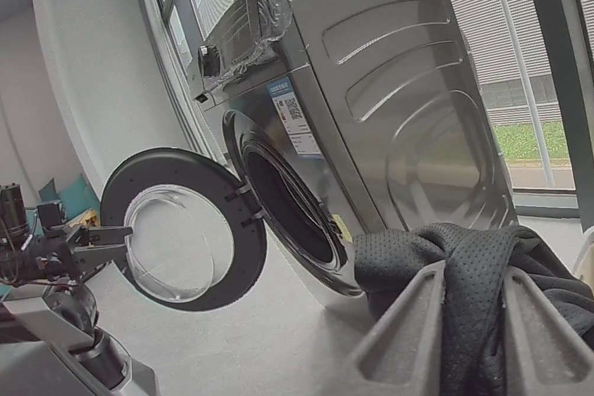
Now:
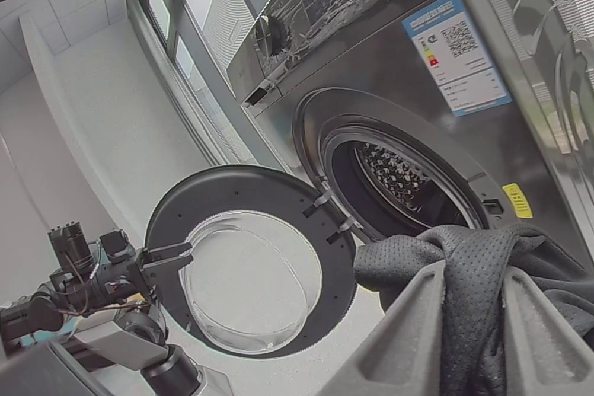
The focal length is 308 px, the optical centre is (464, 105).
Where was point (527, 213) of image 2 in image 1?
[350, 239]
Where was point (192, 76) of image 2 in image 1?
[181, 42]
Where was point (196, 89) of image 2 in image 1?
[182, 53]
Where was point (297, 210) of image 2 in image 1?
[221, 194]
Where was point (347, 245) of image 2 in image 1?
[257, 230]
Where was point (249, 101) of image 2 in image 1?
[197, 99]
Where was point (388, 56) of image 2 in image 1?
[263, 104]
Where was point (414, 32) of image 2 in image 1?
[273, 95]
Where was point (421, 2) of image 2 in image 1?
[274, 78]
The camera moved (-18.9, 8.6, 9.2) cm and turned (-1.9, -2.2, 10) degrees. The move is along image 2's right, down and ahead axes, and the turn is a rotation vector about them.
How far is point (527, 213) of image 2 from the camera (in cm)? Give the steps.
Same point in image 1: (350, 239)
Lens distortion: too large to triangulate
Depth by eye: about 34.3 cm
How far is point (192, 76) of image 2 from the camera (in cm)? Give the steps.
Same point in image 1: (181, 42)
Lens distortion: too large to triangulate
Depth by eye: about 269.8 cm
